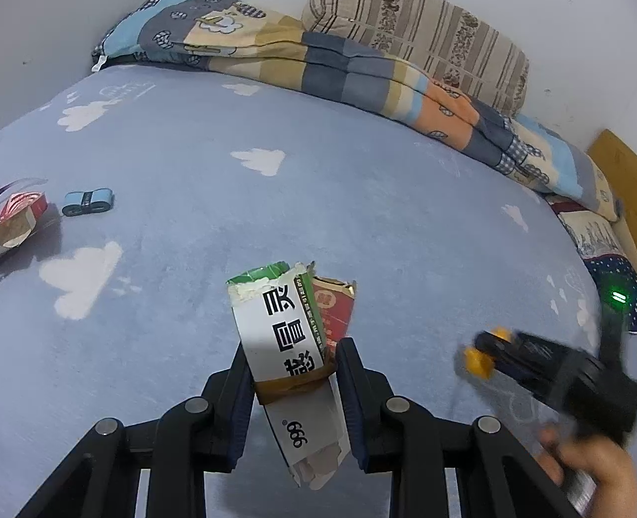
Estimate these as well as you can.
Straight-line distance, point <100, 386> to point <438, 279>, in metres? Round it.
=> 0.38 metres
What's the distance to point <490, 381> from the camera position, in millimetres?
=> 289 millimetres
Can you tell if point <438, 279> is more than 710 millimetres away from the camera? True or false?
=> false
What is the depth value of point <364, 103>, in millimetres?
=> 685 millimetres
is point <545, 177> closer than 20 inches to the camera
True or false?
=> false
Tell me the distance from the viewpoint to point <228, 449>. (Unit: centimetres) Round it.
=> 6 centimetres
